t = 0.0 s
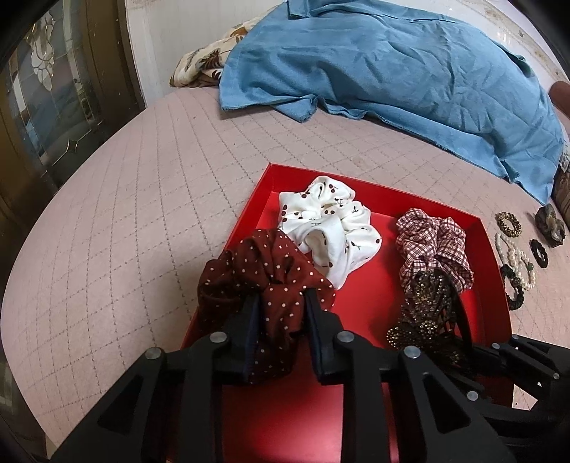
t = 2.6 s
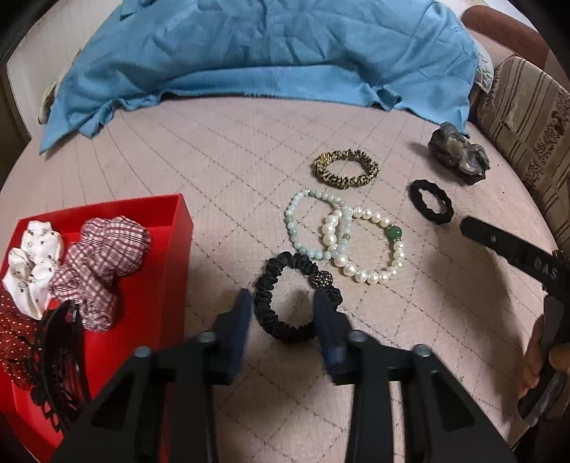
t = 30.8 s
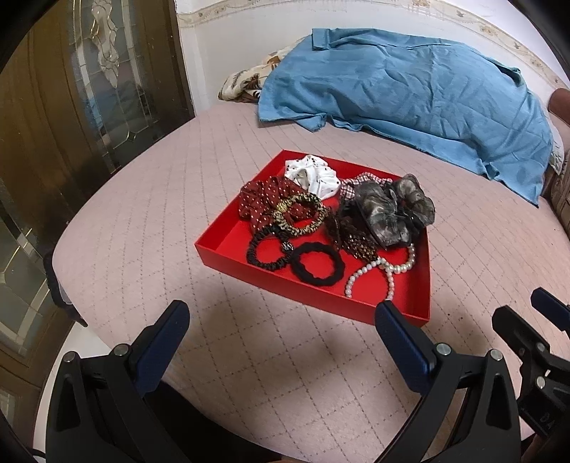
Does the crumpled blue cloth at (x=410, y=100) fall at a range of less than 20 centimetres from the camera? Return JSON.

{"answer": false}

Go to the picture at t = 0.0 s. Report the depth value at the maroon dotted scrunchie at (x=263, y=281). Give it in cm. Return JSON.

{"answer_cm": 11.3}

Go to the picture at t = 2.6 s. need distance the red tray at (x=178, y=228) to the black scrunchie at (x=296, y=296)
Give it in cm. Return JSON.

{"answer_cm": 8.6}

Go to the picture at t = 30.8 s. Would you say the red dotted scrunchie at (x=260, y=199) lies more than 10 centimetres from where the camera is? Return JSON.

{"answer": true}

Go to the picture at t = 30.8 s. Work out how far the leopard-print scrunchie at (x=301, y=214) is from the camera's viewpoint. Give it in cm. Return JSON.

{"answer_cm": 26.7}

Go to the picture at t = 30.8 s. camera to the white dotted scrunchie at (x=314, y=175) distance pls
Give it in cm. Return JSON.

{"answer_cm": 28.1}

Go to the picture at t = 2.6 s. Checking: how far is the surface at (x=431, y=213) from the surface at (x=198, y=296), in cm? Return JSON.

{"answer_cm": 21.6}

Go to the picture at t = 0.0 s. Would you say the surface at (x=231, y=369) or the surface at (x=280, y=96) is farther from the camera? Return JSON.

{"answer": "surface at (x=280, y=96)"}

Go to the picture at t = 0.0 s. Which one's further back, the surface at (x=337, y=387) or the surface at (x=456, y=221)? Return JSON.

{"answer": "surface at (x=456, y=221)"}

